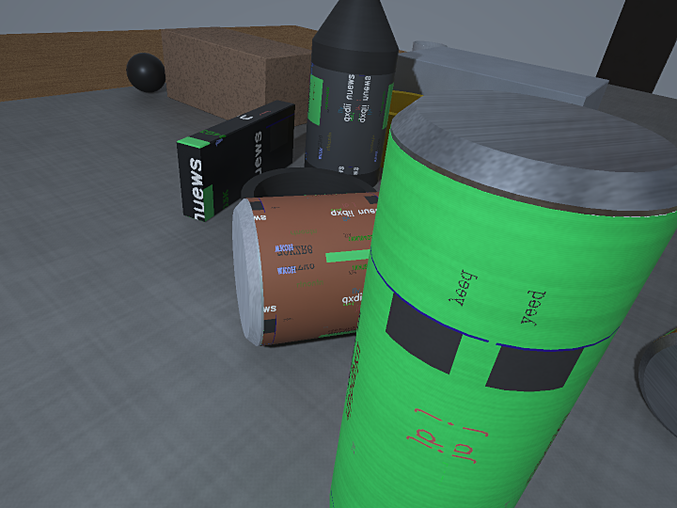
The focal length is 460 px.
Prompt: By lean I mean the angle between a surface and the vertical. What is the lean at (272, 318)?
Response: approx. 1°

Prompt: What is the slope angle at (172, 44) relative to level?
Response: approx. 90°

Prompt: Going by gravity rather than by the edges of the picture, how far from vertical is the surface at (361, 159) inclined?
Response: approx. 0°

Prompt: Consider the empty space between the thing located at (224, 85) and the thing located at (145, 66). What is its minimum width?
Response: approx. 0.3 in

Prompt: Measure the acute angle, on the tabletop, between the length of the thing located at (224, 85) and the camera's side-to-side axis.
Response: approx. 38°

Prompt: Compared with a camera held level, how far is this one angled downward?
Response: approx. 33°

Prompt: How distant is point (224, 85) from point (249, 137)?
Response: approx. 6.9 in

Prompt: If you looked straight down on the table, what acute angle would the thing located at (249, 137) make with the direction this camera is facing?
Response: approx. 19°

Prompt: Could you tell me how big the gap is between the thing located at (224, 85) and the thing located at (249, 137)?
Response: approx. 2.5 in

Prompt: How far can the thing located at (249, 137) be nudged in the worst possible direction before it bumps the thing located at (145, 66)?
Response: approx. 8.6 in

